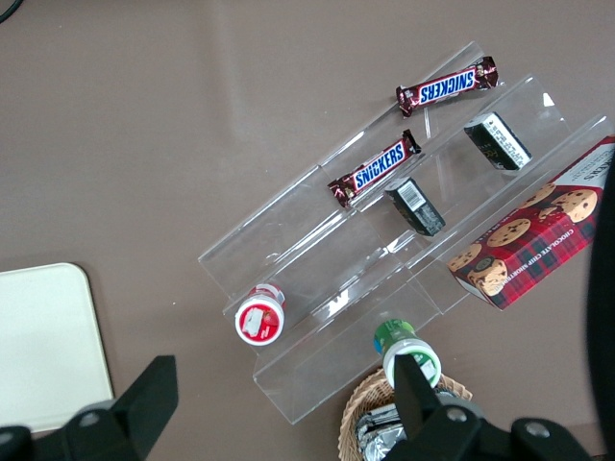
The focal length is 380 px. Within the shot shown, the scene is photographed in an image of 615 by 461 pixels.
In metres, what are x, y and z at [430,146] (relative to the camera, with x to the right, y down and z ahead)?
(0.167, -0.116, 0.544)

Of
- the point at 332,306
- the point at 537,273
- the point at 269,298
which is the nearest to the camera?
the point at 537,273

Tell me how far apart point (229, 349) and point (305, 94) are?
1.319ft

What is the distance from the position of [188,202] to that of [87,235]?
157mm

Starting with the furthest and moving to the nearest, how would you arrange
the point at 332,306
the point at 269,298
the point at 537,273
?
the point at 332,306 → the point at 269,298 → the point at 537,273

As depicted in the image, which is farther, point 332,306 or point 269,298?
point 332,306

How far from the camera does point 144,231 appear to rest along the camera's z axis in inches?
22.39

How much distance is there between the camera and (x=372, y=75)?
558 millimetres

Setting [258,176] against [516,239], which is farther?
[258,176]

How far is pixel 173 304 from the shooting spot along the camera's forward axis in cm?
58.0

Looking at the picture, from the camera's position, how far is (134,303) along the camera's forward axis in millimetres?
580

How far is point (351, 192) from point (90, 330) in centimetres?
44.1

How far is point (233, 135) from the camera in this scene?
22.09 inches

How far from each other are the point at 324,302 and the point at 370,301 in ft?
0.380

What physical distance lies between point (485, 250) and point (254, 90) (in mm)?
381

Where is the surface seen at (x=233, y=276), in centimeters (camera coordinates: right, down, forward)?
(-12.1, 7.3, 57.6)

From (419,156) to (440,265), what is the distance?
147 millimetres

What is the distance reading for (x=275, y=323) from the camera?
1.419ft

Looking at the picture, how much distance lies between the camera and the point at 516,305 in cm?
58.9

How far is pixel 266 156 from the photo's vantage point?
566 millimetres

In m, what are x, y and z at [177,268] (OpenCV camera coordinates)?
(-0.205, 0.062, 0.575)

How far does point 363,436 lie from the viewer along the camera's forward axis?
1.781 feet
